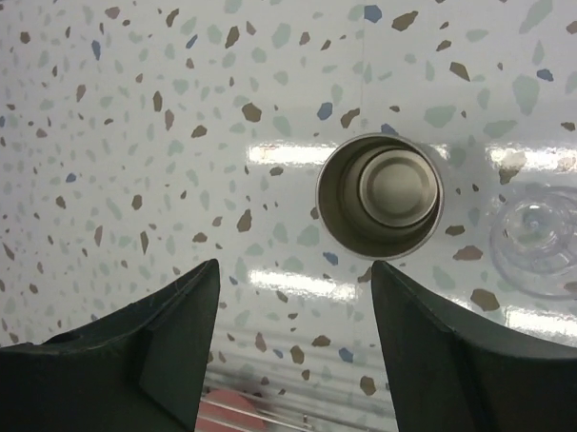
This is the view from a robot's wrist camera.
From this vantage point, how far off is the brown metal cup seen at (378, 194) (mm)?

277 mm

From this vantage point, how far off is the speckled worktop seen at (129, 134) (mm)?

411 mm

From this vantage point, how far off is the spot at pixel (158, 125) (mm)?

394 mm

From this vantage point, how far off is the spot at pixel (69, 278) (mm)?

491 mm

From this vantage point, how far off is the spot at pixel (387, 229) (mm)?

271 mm

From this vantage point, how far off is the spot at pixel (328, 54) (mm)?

309 mm

